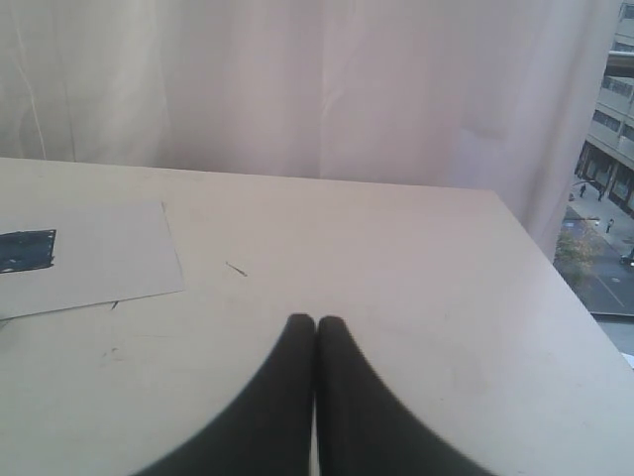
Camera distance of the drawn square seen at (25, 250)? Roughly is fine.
0.53 meters from the camera.
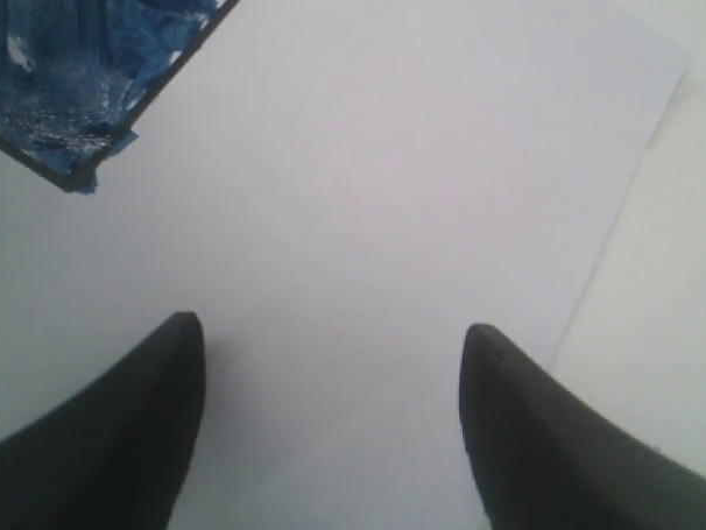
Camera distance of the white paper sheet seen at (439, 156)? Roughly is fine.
0.15 meters from the camera.
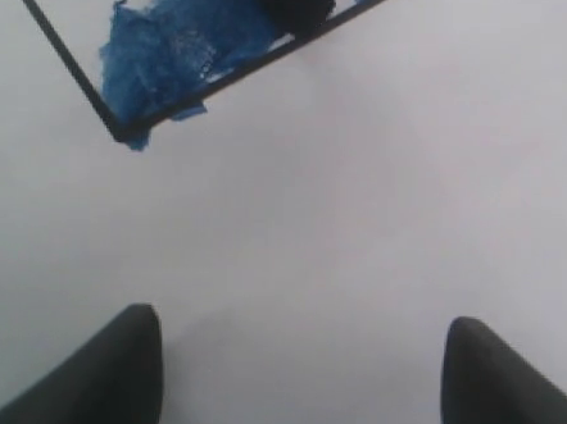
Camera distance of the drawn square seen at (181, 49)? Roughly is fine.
0.16 meters from the camera.
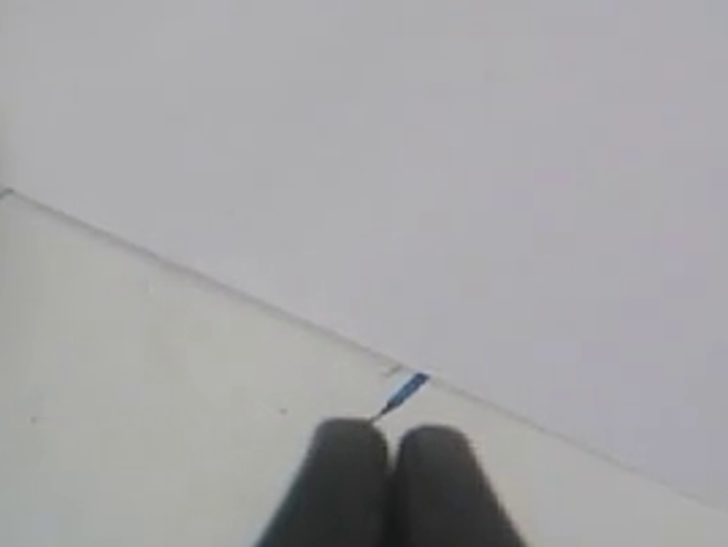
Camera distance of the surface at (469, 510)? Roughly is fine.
0.10 meters from the camera.
